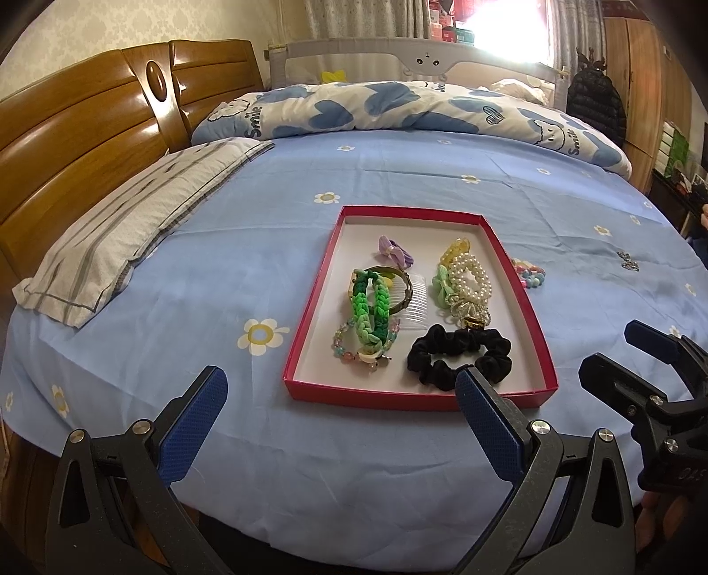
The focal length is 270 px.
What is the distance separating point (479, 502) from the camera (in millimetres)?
125

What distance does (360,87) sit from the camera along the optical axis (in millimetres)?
786

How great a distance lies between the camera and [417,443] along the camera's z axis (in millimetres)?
166

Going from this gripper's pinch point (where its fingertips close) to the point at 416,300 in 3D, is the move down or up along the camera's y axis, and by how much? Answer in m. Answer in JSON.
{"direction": "up", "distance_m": 0.025}

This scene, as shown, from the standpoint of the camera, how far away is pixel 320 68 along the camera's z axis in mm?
1271

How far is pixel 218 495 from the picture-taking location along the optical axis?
0.463ft

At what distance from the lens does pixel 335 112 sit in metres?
0.79

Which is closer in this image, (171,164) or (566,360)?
(566,360)

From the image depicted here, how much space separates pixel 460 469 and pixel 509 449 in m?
0.12

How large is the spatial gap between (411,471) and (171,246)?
0.46m

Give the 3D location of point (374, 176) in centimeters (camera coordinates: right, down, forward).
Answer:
(6.8, -23.8, 52.9)

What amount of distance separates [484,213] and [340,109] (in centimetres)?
66.0

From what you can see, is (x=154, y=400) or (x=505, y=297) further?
(x=505, y=297)

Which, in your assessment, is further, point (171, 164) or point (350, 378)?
point (171, 164)

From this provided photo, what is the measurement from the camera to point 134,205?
16.04 inches

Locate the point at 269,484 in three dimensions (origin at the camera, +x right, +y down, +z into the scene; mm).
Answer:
(-50, 134, 150)

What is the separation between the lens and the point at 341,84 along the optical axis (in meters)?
0.87

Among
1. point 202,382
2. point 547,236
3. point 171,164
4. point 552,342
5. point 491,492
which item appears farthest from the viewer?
point 171,164

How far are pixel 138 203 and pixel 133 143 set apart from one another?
1.600ft

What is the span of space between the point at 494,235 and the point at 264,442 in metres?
0.35

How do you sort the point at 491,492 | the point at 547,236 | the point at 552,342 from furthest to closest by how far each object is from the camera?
1. the point at 547,236
2. the point at 552,342
3. the point at 491,492

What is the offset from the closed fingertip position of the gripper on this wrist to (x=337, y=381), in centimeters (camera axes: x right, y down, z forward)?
(-0.3, 3.7, 7.9)

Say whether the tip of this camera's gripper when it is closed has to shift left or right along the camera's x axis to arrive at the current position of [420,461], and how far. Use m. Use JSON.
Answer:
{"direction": "right", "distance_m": 0.054}

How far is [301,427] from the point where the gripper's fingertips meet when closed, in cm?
8.9

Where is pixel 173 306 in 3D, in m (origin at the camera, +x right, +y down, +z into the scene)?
(-0.202, 0.018, 0.285)

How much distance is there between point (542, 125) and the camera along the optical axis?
700 millimetres

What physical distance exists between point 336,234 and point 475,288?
0.18m
